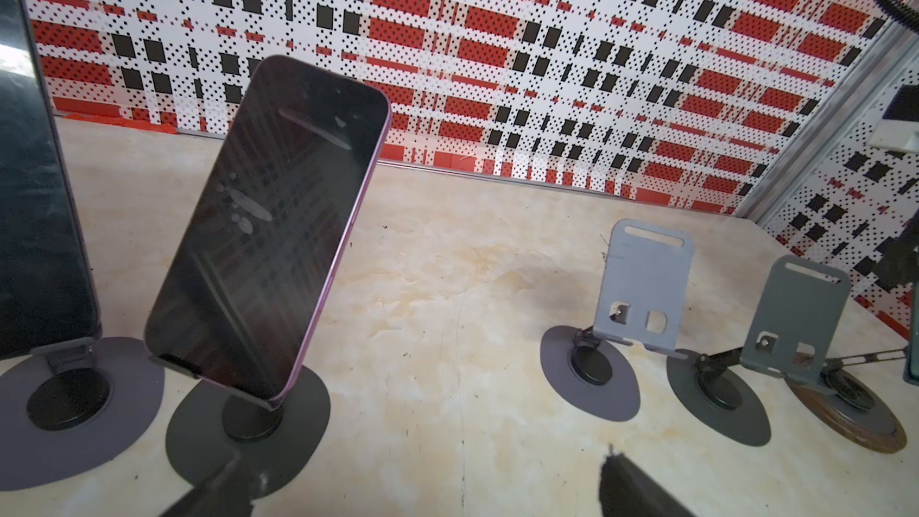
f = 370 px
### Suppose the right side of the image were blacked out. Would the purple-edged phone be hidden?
no

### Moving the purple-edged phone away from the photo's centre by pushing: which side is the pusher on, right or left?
right

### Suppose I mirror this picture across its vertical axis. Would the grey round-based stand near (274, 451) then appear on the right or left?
right

